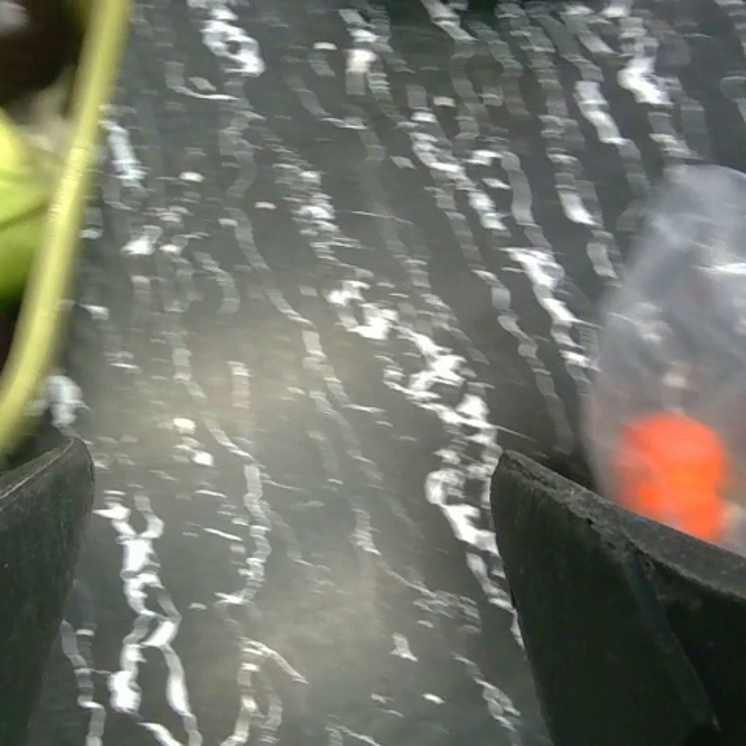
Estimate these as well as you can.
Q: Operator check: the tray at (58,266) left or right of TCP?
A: Left
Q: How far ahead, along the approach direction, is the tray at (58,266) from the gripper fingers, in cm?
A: About 8.9 centimeters
